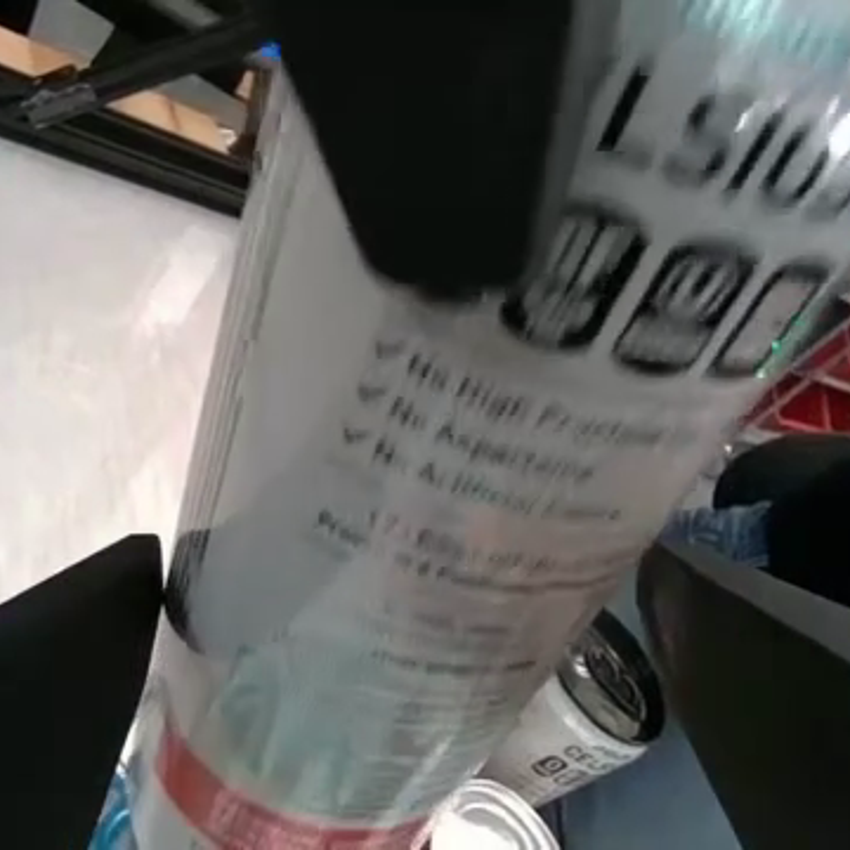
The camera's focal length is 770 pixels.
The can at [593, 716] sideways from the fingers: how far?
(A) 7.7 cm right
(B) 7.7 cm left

A

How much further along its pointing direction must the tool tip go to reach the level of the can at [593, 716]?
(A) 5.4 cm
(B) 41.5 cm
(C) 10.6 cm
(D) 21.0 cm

C

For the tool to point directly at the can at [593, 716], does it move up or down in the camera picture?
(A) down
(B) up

A

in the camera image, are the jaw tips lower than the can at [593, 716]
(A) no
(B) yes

A

